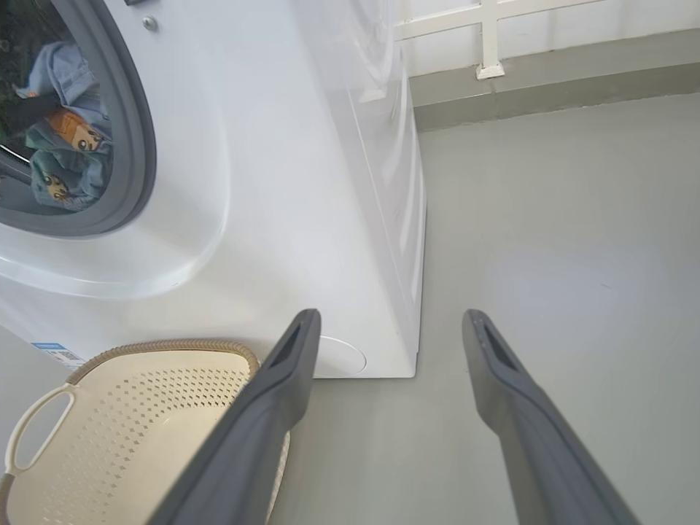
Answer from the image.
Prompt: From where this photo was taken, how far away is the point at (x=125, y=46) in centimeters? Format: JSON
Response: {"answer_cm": 22.9}

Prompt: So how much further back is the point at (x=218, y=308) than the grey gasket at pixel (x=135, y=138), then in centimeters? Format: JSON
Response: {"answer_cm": 10.6}

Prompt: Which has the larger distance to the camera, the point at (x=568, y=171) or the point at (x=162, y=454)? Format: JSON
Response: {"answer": "point at (x=568, y=171)"}

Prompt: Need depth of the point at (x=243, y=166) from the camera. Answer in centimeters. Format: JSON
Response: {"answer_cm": 25.1}

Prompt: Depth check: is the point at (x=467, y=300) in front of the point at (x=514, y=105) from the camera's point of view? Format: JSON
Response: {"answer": true}

